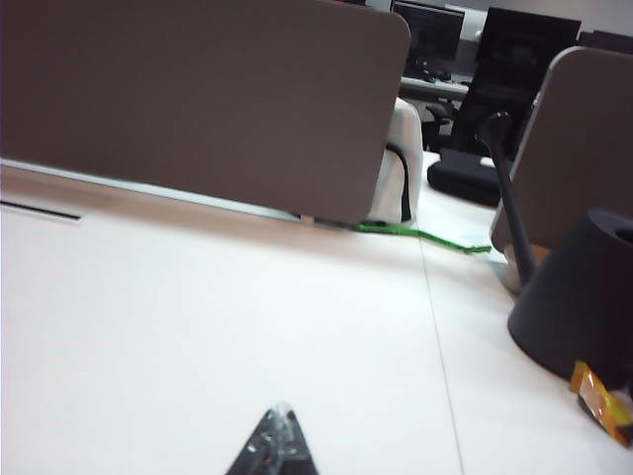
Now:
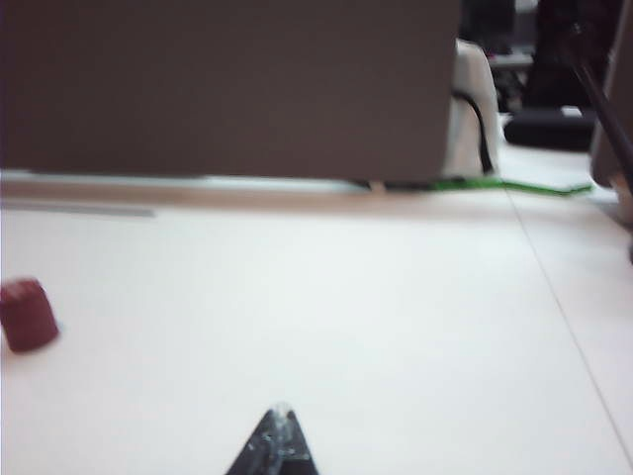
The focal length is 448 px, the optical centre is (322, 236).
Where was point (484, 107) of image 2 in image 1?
[410, 161]
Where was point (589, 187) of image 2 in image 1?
[488, 248]
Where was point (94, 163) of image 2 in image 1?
[19, 150]
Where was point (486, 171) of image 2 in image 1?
[405, 221]
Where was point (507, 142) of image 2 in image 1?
[429, 185]
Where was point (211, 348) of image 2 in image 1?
[129, 385]
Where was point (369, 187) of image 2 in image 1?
[300, 218]
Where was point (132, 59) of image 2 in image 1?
[76, 56]
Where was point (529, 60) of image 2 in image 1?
[465, 90]
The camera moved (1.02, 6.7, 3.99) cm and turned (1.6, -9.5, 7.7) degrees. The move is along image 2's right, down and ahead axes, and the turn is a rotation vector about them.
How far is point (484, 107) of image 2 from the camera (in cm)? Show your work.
In image 1: (410, 161)
Lens distortion: small
With the camera's turn undone = (410, 161) rotated by (-1.6, 9.5, -7.7) degrees = (479, 154)
Shift in y = 154 - 107 = 47 px
Pixels from centre = 154 - 236 = -82 px
Depth = (focal length × move down - pixels from centre × move ahead) / shift = (448 × 6.7 - (-82) × 3.99) / 47 = (3001.6 - (-327.18)) / 47 = 3328.78 / 47 = 70.8 cm
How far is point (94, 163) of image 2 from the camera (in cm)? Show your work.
In image 1: (19, 150)
Lens distortion: small
With the camera's turn undone = (19, 150) rotated by (-1.6, 9.5, -7.7) degrees = (111, 203)
Shift in y = 203 - 163 = 40 px
Pixels from centre = 203 - 236 = -33 px
Depth = (focal length × move down - pixels from centre × move ahead) / shift = (448 × 6.7 - (-33) × 3.99) / 40 = (3001.6 - (-131.67)) / 40 = 3133.27 / 40 = 78.3 cm
